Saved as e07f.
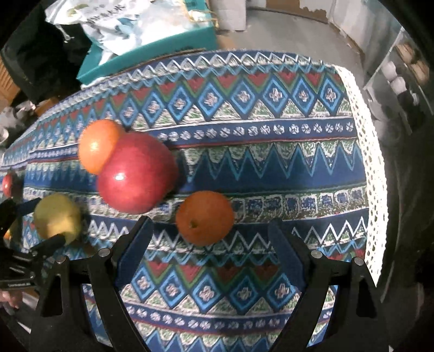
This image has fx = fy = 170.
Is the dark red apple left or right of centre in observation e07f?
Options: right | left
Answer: left
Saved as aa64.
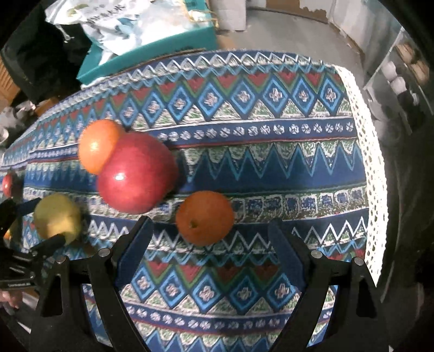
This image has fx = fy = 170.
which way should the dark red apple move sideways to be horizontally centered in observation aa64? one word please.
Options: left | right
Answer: right
